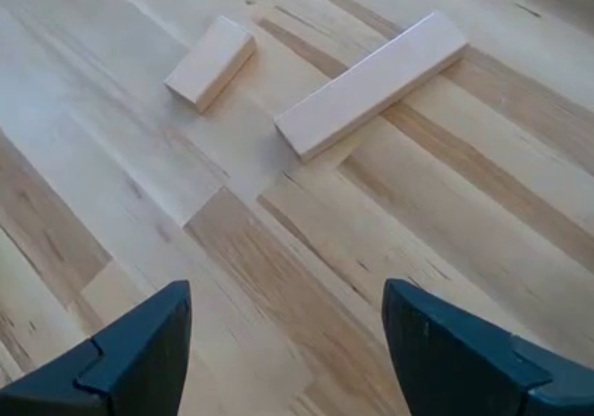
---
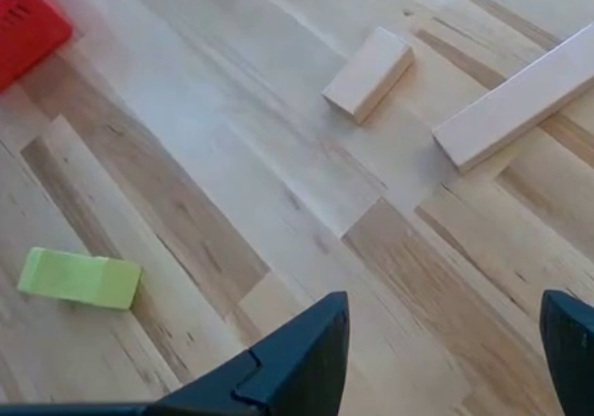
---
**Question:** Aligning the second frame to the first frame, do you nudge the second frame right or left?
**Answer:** left

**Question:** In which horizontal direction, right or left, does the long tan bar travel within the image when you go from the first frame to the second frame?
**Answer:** right

